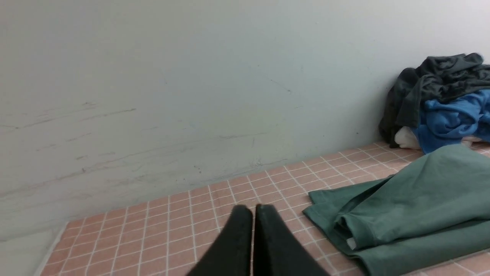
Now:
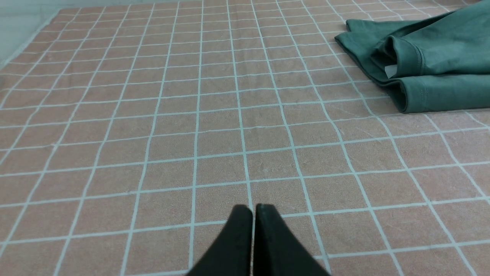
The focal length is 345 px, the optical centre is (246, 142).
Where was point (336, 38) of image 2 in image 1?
[303, 212]
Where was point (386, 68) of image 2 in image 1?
[347, 240]
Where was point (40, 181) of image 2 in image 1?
out of view
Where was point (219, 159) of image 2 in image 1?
out of view
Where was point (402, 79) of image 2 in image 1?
[360, 255]
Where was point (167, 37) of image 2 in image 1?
[163, 237]
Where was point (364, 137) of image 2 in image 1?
out of view
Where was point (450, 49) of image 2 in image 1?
[393, 215]
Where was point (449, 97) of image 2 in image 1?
[402, 263]
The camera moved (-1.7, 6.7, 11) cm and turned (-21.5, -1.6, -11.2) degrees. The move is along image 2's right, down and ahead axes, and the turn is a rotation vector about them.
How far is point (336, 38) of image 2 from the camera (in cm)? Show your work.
In image 1: (303, 212)
Lens distortion: small
With the camera's turn undone = (303, 212) rotated by (21.5, 1.6, 11.2) degrees = (310, 93)
Disparity in y = 93 - 38 = 55 px
Pixels from centre = 93 - 142 = -49 px
Depth = (focal length · move down - pixels from centre · move ahead) / disparity = (345 · 6.7 - (-49) · 11) / 55 = (2311.5 - (-539)) / 55 = 2850.5 / 55 = 51.8 cm
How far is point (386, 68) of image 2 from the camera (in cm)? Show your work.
In image 1: (347, 240)
Lens distortion: small
With the camera's turn undone = (347, 240) rotated by (21.5, 1.6, 11.2) degrees = (345, 127)
Disparity in y = 127 - 68 = 59 px
Pixels from centre = 127 - 142 = -15 px
Depth = (focal length · move down - pixels from centre · move ahead) / disparity = (345 · 6.7 - (-15) · 11) / 59 = (2311.5 - (-165)) / 59 = 2476.5 / 59 = 42.0 cm
